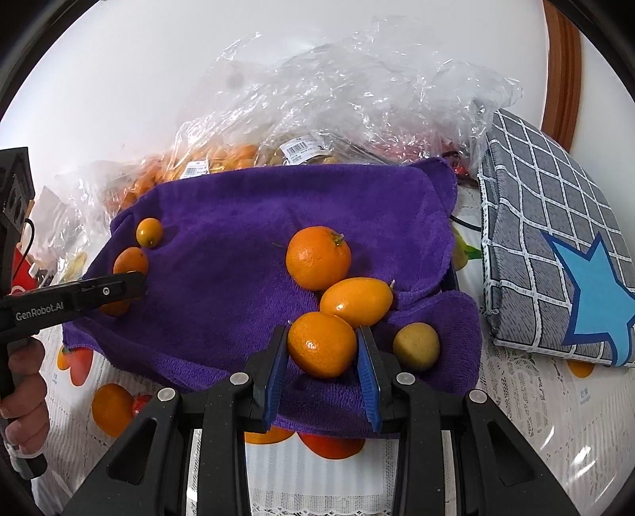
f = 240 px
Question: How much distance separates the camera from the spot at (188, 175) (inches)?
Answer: 11.6 in

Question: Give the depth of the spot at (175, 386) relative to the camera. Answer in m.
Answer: 0.118 m

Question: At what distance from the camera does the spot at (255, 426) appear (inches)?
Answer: 2.5 in

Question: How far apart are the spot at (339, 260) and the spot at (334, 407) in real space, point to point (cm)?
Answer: 8.5 cm

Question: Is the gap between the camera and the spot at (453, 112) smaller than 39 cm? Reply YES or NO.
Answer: YES

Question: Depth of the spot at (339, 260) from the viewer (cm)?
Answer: 14.7 cm

